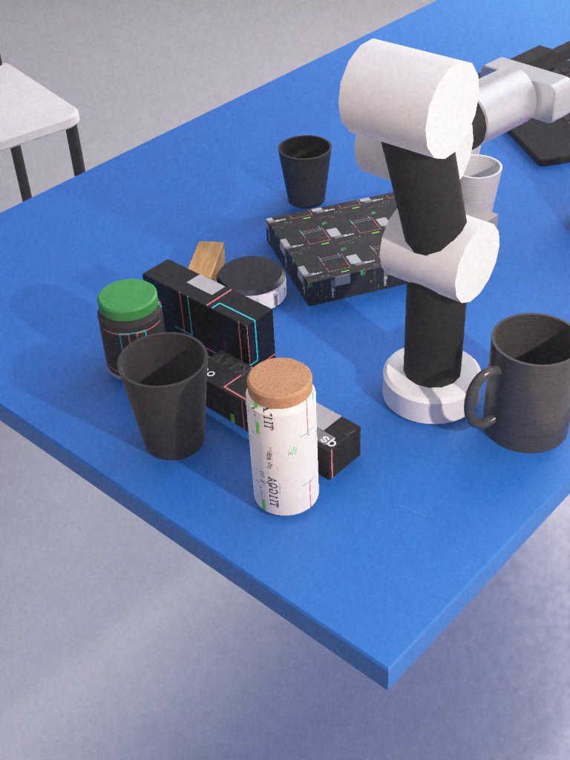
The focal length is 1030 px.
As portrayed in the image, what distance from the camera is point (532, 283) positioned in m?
1.271

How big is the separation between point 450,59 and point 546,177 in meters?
0.714

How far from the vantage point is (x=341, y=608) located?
0.894 m

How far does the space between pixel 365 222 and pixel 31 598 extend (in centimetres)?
94.6

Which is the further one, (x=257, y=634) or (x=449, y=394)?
(x=257, y=634)

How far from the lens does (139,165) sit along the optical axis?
1561mm

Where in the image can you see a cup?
(305, 171)

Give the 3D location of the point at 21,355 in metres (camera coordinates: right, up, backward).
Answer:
(-0.307, 0.029, -1.201)

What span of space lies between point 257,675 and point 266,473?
2.730 feet

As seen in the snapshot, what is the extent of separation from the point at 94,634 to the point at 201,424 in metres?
0.849

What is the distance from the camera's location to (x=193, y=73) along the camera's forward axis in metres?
3.634

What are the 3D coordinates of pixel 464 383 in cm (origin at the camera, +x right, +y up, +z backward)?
(18.8, -0.3, -107.1)

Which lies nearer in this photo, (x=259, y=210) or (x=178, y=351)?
(x=178, y=351)

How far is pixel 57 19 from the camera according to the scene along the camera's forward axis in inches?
162.08

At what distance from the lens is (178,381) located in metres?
1.067

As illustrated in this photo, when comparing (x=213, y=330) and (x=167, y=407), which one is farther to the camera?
(x=213, y=330)

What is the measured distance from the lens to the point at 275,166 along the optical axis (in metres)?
1.540

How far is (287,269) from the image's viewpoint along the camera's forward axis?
1307 millimetres

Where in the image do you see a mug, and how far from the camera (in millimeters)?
[524, 389], 986 millimeters
